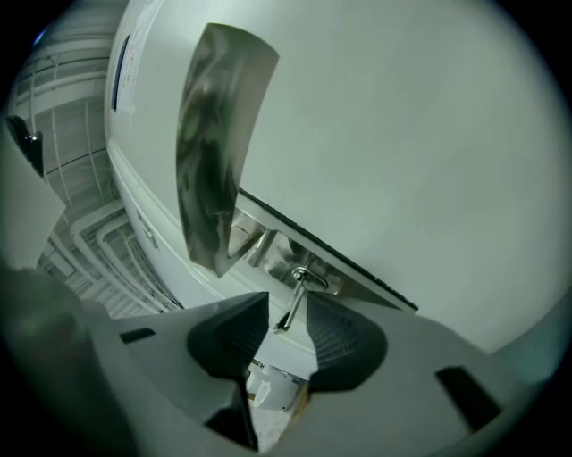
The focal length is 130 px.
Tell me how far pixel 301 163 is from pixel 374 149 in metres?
0.05

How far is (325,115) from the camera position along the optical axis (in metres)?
0.07

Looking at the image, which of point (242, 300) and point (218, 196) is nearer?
point (218, 196)

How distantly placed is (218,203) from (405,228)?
0.12 metres

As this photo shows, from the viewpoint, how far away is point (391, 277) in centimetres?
9.9

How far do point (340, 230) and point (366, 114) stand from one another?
8.0cm

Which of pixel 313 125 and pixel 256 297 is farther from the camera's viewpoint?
pixel 256 297

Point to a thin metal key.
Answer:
(293, 301)

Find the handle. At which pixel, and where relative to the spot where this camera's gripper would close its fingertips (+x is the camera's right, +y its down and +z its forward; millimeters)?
(215, 152), offset (-17, -78, -68)

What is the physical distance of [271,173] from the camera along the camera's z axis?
0.326 feet

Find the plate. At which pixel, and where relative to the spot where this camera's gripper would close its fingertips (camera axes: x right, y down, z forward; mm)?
(267,249), offset (-11, -31, 19)

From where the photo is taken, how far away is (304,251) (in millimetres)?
111

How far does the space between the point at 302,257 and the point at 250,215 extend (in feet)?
0.19

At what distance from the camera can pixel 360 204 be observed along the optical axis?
0.277 ft

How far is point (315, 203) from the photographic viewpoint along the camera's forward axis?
9.7cm

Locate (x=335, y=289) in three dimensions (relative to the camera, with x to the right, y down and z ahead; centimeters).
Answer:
(5.0, 6.4, 12.6)

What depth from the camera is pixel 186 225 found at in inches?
2.60

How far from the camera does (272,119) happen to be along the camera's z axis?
0.258 feet

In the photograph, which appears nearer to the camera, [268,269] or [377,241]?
[377,241]

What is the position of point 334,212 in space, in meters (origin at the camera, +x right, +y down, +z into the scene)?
(0.035, -0.010, 0.095)
